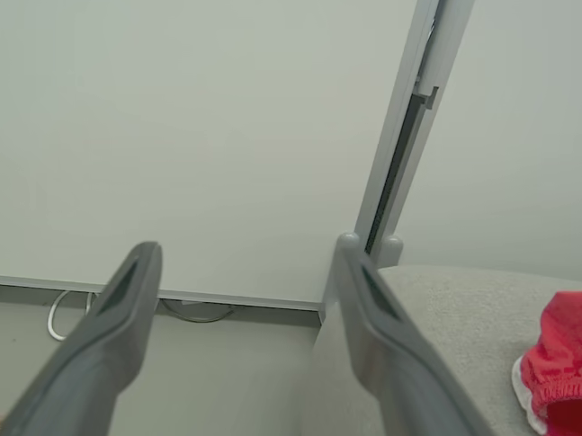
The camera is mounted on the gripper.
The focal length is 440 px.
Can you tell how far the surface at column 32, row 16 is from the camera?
about 0.568 m
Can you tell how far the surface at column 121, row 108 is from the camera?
about 0.639 m
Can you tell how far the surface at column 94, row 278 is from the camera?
about 0.774 m
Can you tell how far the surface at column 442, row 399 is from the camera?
about 0.069 m
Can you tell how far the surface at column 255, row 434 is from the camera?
about 0.665 m
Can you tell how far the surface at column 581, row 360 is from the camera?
about 0.305 m
